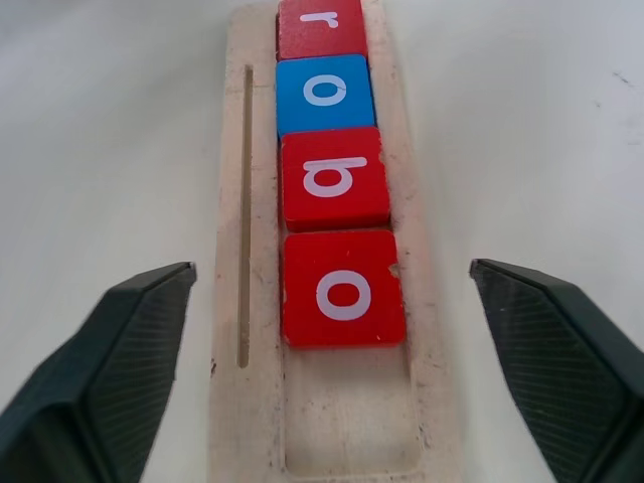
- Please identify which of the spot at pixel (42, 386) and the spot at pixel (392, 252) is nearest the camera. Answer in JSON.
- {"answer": "spot at pixel (42, 386)"}
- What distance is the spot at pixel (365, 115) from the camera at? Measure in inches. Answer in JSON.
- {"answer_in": 4.9}
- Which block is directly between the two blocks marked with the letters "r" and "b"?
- The blue block marked "o".
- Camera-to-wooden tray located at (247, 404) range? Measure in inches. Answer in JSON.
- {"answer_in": 3.8}
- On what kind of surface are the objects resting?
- The objects are resting on a plain, whitish surface with a few small dark marks.
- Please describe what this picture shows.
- The picture shows a light wooden tray holding a row of three red blocks and one blue block with white letters on them, with two dark gripper fingers visible at the left and right edges.
